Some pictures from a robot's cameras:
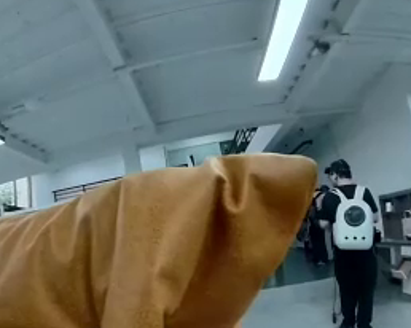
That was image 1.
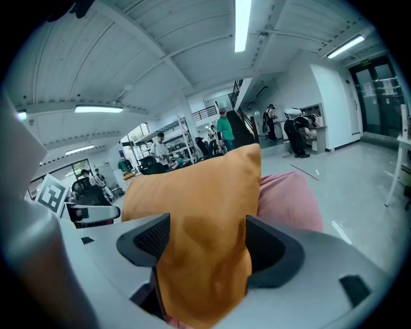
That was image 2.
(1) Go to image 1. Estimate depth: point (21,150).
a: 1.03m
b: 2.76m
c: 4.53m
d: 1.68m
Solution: b
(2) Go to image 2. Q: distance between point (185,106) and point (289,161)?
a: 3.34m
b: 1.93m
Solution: a
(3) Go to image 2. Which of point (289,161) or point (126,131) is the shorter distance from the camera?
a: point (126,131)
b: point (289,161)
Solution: b
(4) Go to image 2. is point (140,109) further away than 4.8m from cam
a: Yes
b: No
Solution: b
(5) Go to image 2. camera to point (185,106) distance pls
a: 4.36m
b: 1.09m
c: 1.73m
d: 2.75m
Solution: d
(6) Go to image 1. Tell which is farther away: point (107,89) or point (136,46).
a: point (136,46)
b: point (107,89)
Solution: b
